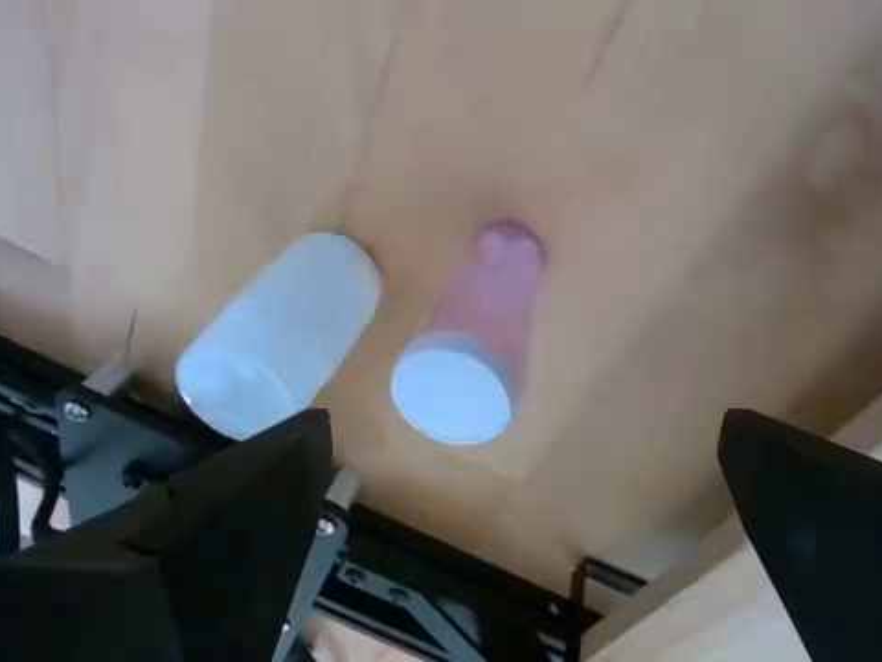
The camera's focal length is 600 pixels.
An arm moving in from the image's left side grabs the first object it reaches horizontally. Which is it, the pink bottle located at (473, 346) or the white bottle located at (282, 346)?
the white bottle
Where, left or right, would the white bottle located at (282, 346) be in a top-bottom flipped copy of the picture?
left
